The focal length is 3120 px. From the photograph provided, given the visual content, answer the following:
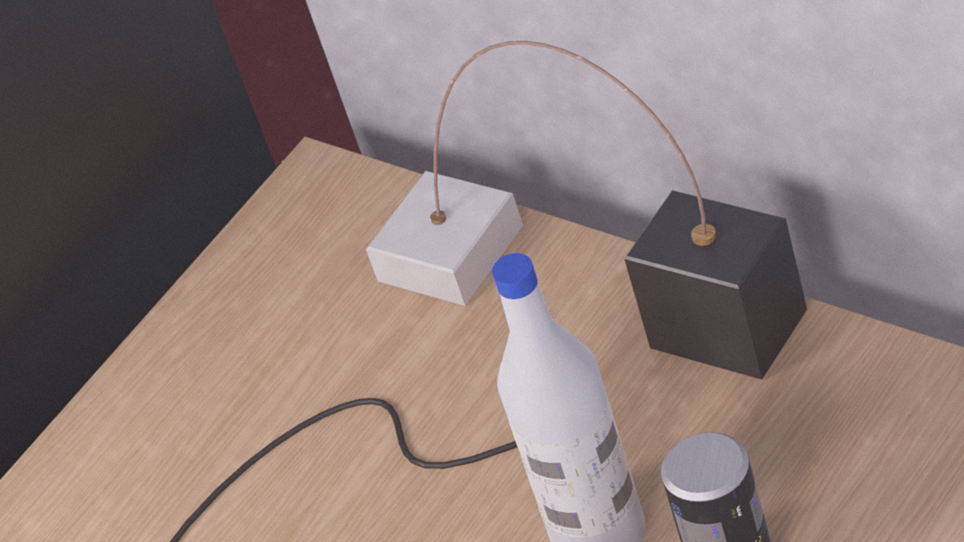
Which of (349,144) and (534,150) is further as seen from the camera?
(349,144)

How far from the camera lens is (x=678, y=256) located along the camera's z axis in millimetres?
2480

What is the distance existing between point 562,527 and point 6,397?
1.932 feet

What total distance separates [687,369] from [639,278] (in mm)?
94

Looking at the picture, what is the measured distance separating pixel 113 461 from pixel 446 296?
1.030ft

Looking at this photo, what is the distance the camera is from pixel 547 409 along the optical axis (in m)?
2.292

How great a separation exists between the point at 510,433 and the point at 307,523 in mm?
180

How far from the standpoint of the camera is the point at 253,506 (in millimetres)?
2552

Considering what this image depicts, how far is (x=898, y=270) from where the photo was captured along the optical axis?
259.0 cm

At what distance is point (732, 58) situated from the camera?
2516 mm

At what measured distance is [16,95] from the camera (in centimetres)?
263.3

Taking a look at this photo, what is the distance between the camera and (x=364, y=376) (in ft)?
8.617

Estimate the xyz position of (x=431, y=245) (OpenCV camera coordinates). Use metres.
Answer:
(-0.043, -0.022, 2.654)

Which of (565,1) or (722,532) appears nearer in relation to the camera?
(722,532)

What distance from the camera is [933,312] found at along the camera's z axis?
2603mm

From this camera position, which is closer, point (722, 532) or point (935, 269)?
point (722, 532)

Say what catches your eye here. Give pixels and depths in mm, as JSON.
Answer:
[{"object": "bottle", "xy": [562, 419], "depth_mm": 2300}]

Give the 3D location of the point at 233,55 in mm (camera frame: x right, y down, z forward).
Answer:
(-332, -288, 4172)
